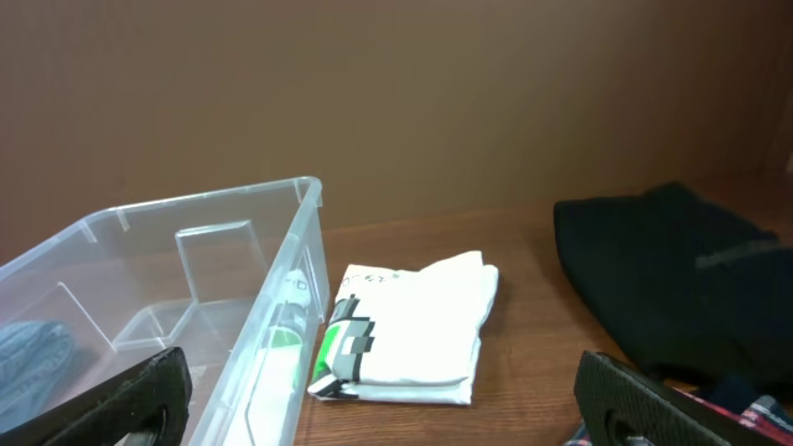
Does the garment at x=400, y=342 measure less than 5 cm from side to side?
no
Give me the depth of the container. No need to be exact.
48 cm
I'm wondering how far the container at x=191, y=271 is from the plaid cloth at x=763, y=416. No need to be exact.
52 cm
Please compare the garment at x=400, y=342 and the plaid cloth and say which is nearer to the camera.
the plaid cloth
